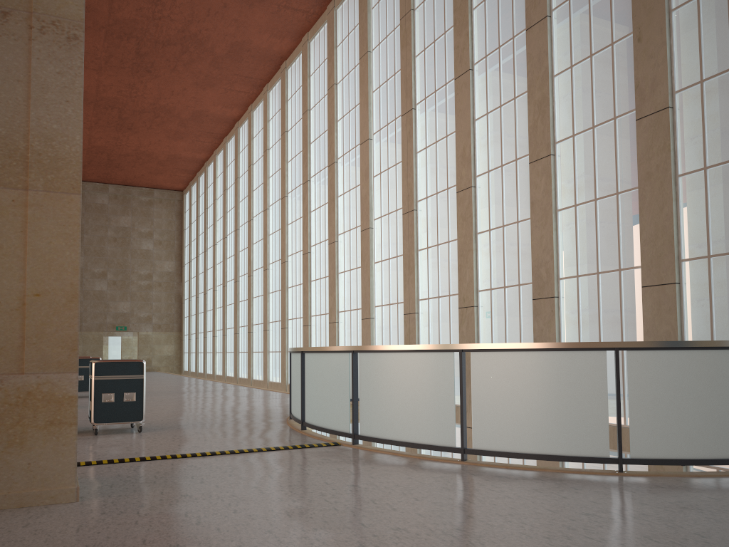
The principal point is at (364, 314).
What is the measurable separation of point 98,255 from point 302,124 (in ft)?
112

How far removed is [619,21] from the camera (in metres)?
13.8

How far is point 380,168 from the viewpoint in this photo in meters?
23.9

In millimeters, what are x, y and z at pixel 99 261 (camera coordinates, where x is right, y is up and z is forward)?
(-24200, 4841, 57489)

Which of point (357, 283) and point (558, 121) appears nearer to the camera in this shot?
point (558, 121)

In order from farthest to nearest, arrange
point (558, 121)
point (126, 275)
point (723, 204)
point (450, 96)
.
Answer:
point (126, 275)
point (450, 96)
point (558, 121)
point (723, 204)

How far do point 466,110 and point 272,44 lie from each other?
1730cm

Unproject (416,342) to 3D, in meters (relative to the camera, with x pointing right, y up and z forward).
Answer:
(1.73, -0.92, 21.08)

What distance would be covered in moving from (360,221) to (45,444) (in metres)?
19.1

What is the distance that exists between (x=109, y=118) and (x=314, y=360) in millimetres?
36223

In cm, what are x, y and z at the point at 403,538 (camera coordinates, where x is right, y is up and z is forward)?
(35, -199, 563)

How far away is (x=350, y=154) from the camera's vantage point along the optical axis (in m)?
26.4

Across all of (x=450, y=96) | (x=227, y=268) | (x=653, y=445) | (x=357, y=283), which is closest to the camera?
(x=653, y=445)

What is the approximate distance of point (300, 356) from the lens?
1368cm

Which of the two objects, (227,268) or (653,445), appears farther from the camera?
(227,268)

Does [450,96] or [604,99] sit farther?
[450,96]

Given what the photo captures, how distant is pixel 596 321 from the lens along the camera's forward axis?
46.7 ft

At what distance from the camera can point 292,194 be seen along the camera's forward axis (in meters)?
32.8

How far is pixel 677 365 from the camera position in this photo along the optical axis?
8.40m

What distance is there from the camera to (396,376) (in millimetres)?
10343

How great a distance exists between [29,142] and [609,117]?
11764 mm

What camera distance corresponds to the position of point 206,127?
43.9m

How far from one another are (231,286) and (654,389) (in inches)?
1505
